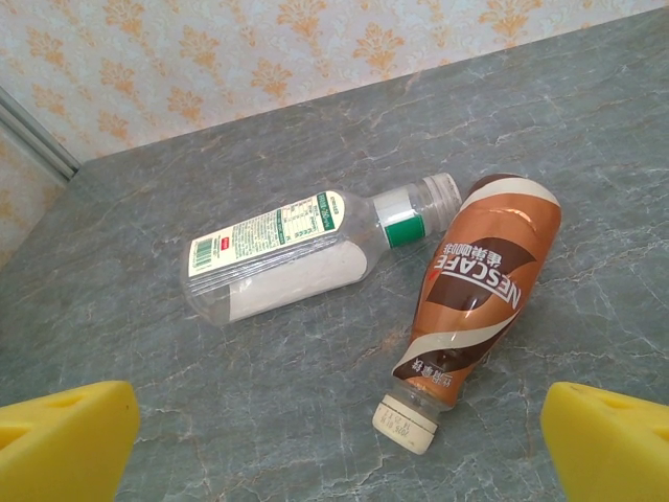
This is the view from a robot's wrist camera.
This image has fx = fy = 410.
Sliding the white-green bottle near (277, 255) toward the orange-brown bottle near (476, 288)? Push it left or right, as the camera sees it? right
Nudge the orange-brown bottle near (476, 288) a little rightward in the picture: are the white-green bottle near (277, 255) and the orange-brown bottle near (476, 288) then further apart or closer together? further apart
